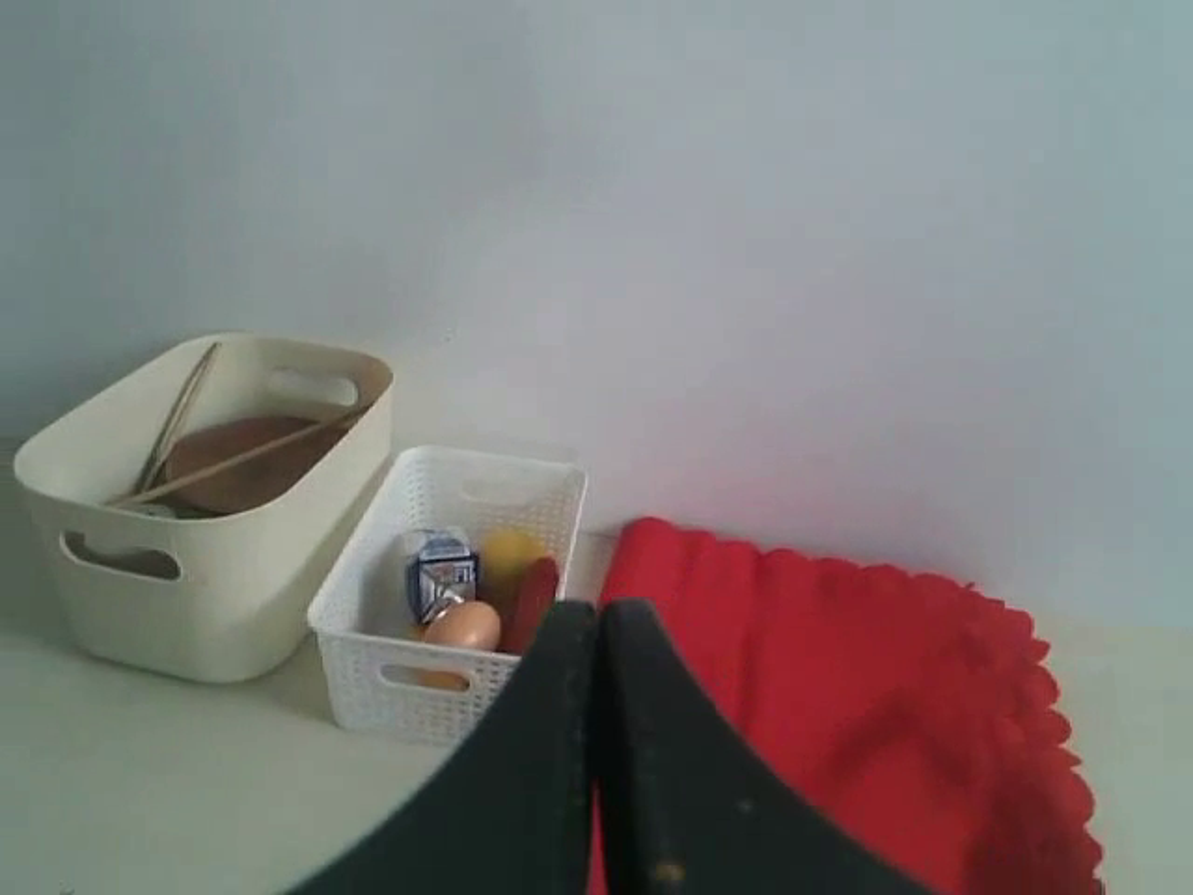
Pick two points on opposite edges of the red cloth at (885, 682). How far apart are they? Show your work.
True span ≈ 34.7 cm
Opposite edges: (692, 532), (1101, 850)
Span in the image = sqrt((1101 - 692)^2 + (850 - 532)^2) = 518 px
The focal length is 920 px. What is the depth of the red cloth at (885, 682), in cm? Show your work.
Distance = focal length * true span / span in the image = 920 * 34.7 / 518 = 61.6 cm
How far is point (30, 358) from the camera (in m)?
0.808
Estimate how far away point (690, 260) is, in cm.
64.2
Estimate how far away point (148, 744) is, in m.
0.557
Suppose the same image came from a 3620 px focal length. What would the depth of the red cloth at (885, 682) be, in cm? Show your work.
Distance = focal length * true span / span in the image = 3620 * 34.7 / 518 = 242.5 cm
